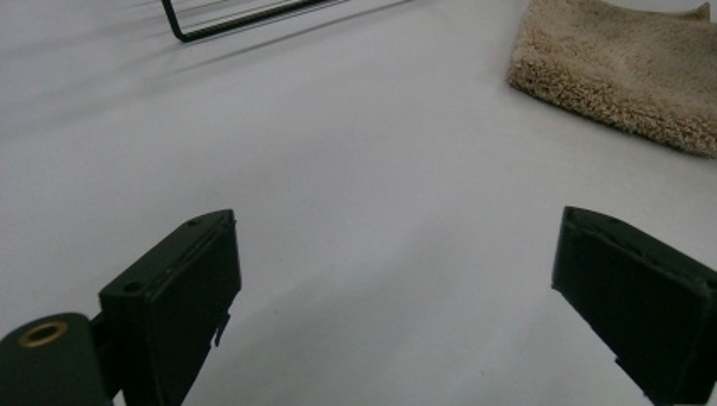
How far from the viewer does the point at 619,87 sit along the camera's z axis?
0.202 m

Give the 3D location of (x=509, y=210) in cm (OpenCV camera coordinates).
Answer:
(6.7, 0.3, 16.3)

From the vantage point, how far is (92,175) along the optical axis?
15.2 cm

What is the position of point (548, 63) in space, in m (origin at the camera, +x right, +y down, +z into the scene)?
(0.109, -0.080, 0.209)

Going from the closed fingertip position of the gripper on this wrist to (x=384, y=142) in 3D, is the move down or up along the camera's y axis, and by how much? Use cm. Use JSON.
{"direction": "up", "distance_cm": 3.7}

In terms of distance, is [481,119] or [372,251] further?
[481,119]

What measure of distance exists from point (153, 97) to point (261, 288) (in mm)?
120

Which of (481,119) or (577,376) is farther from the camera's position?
(481,119)

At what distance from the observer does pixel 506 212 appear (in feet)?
0.532

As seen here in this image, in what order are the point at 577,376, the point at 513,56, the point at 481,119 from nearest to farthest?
the point at 577,376, the point at 481,119, the point at 513,56

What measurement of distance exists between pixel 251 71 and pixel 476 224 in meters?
0.143

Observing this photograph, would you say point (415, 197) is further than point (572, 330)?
Yes

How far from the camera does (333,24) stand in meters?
0.238

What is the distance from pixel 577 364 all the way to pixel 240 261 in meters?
0.125

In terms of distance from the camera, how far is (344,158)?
0.563 feet

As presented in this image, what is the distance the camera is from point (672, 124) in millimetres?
188

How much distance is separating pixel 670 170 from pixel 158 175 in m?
0.249

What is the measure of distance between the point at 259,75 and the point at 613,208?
0.190 metres

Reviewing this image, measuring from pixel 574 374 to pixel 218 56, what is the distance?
0.224 m

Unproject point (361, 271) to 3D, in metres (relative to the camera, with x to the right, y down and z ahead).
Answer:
(0.001, 0.026, 0.139)

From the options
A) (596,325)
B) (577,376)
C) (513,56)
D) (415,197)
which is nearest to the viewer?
(596,325)

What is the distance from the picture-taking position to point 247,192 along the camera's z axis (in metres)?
0.155

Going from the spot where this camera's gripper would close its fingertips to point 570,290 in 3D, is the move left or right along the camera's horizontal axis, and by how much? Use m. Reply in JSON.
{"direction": "right", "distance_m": 0.040}

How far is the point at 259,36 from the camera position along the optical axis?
222 millimetres

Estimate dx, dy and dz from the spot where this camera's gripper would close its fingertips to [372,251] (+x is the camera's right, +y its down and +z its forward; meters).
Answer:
(-0.004, 0.011, 0.031)

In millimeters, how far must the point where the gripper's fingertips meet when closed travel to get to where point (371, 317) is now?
37

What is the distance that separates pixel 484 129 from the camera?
19.2 centimetres
